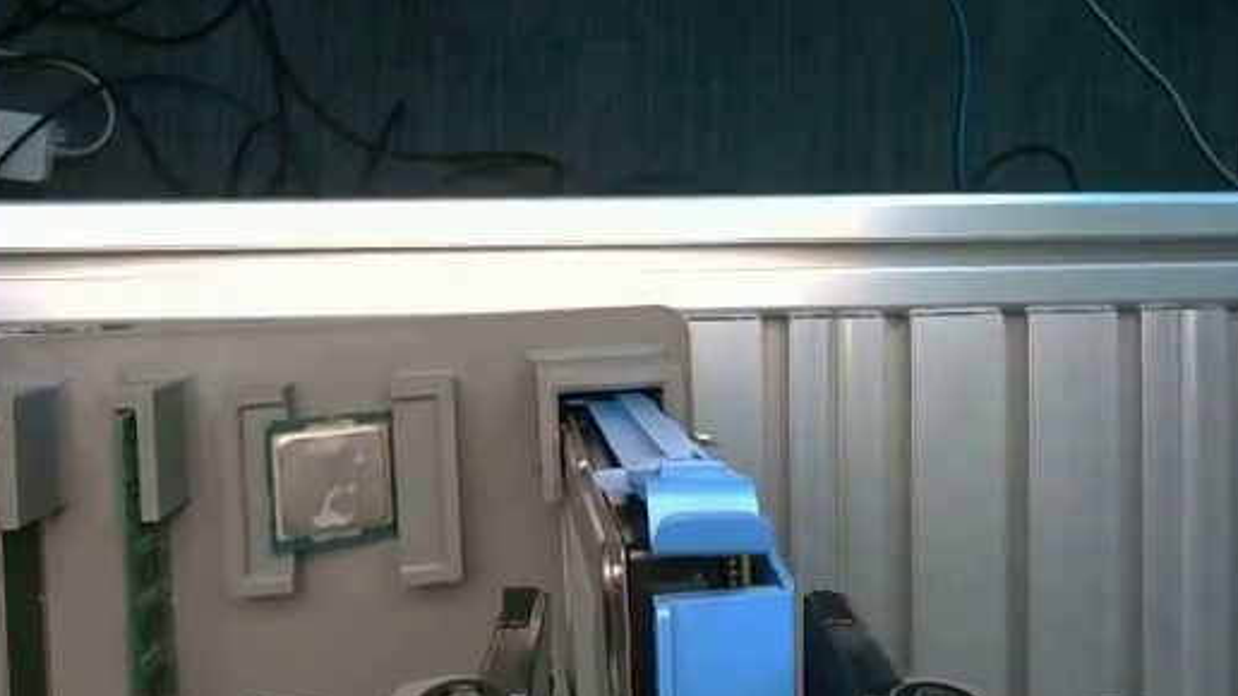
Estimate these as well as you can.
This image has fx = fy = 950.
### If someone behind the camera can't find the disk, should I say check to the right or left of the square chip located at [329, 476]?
Right

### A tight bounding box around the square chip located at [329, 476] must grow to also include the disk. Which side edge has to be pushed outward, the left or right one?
Right

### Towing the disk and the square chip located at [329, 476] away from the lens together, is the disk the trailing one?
Yes

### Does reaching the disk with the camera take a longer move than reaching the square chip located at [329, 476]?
No

